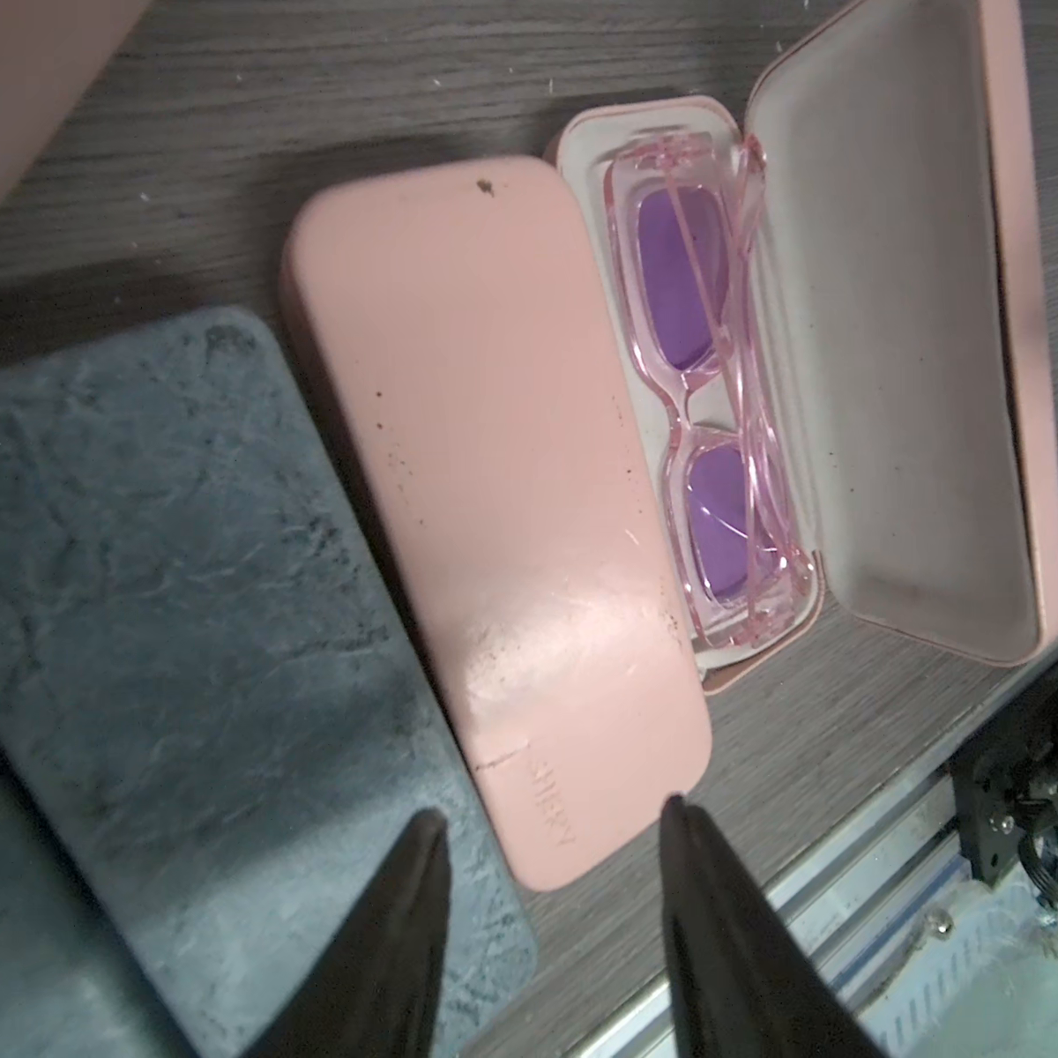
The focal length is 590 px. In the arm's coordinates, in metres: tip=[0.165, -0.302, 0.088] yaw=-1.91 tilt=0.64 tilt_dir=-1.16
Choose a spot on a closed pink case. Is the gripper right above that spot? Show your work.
Closed pink case: pixel (482, 512)
Spot straight below the gripper: (462, 752)
Error right in the image ≈ 0.005 m
Error up in the image ≈ 0.048 m
Image right, in the arm's axes = (cos(yaw), sin(yaw)) = (cos(-1.91), sin(-1.91)) = (-0.333, -0.943)
Image up, in the arm's axes = (-sin(yaw), cos(yaw)) = (0.943, -0.333)
Move = error right × image right + error up × image up = 0.005 × (-0.333, -0.943) + 0.048 × (0.943, -0.333) = (0.044, -0.021) m
New position = tip + move = (0.165, -0.302) + (0.044, -0.021) = (0.209, -0.323) m
Distance to move = √(0.044² + (-0.021)²) = 0.049 m
Lined up (within 0.02 m)? 0.049 ≥ 0.02, so no
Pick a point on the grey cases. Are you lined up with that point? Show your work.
Grey cases: pixel (98, 593)
Spot straight below the gripper: (462, 752)
Error right in the image ≈ -0.063 m
Error up in the image ≈ 0.038 m
Image right, in the arm's axes = (cos(yaw), sin(yaw)) = (cos(-1.91), sin(-1.91)) = (-0.333, -0.943)
Image up, in the arm's axes = (-sin(yaw), cos(yaw)) = (0.943, -0.333)
Move = error right × image right + error up × image up = -0.063 × (-0.333, -0.943) + 0.038 × (0.943, -0.333) = (0.057, 0.047) m
New position = tip + move = (0.165, -0.302) + (0.057, 0.047) = (0.222, -0.255) m
Distance to move = √(0.057² + 0.047²) = 0.074 m
Lined up (within 0.02 m)? 0.074 ≥ 0.02, so no
